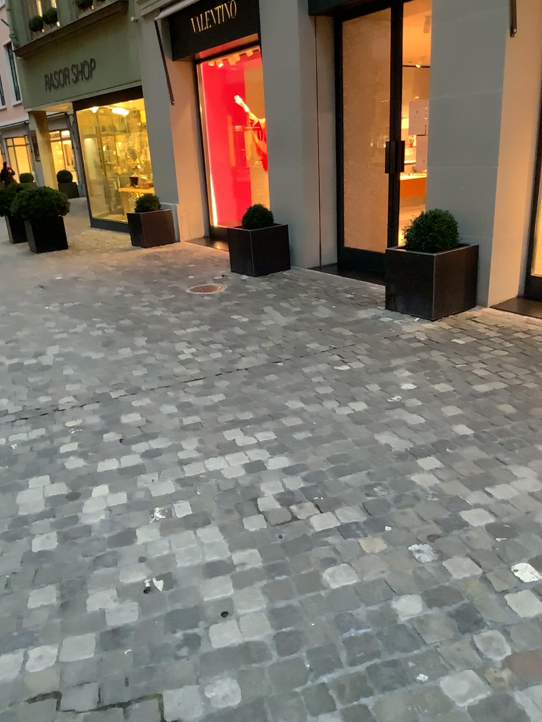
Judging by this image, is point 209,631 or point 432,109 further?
point 432,109

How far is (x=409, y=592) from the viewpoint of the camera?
1816 mm

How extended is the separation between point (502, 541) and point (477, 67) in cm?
370

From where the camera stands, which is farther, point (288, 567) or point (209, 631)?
point (288, 567)

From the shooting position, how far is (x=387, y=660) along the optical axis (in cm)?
160

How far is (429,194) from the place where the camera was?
16.2 feet

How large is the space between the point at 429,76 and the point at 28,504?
4172 mm

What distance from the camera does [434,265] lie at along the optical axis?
14.8 ft

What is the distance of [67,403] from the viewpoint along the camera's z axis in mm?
3477

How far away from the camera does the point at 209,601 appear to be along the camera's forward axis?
72.6 inches

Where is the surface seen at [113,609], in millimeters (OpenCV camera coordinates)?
(-482, 787, 1837)

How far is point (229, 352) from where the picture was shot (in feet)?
13.5

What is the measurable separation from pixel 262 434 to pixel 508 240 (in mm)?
2813

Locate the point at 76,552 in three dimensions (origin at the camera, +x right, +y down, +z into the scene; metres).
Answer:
(-0.68, 0.71, 2.12)

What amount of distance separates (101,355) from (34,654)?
2.75 metres

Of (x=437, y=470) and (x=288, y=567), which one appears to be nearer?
(x=288, y=567)

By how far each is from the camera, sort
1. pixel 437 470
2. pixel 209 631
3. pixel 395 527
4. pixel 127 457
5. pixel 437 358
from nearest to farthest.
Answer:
pixel 209 631
pixel 395 527
pixel 437 470
pixel 127 457
pixel 437 358

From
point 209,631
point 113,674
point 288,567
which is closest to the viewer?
point 113,674

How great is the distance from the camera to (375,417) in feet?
9.90

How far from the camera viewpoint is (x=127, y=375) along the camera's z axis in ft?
12.6

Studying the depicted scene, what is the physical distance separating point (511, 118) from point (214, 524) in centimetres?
373

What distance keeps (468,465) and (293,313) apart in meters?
2.64

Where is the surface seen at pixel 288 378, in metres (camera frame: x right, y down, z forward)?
(0.11, 0.15, 3.60)
